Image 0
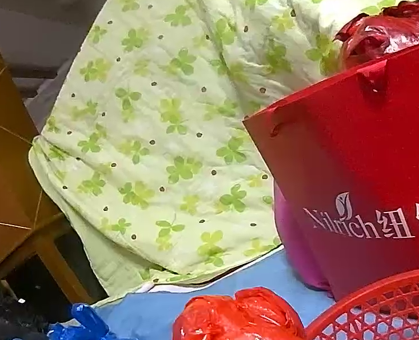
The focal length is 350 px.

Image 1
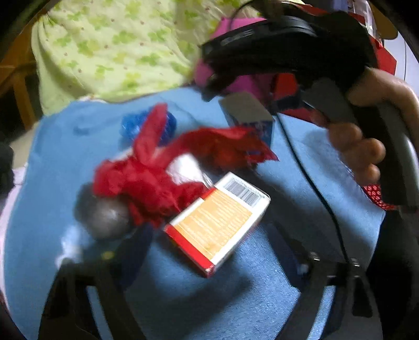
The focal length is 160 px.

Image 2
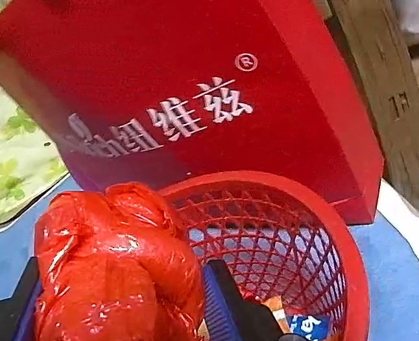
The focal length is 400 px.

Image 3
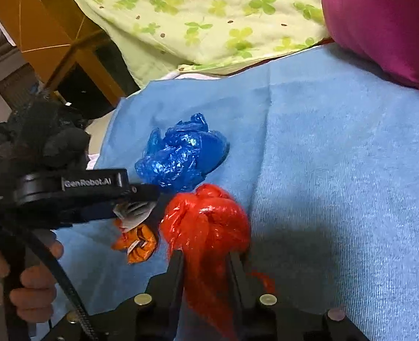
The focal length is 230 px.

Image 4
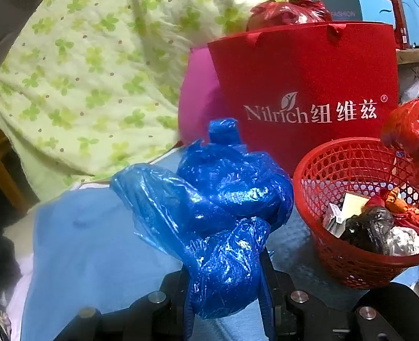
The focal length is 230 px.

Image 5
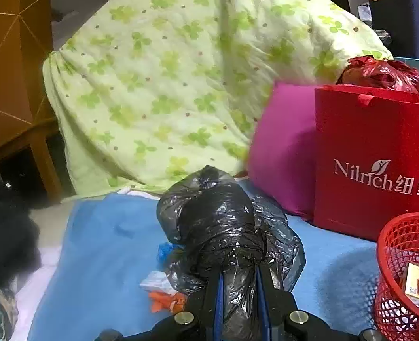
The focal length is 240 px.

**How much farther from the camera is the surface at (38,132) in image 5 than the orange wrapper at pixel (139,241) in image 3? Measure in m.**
0.685 m

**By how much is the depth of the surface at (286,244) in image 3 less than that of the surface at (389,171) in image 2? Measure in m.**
0.456 m

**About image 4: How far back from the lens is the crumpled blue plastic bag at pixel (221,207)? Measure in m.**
0.104 m

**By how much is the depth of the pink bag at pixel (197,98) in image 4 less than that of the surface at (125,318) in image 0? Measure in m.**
0.282 m

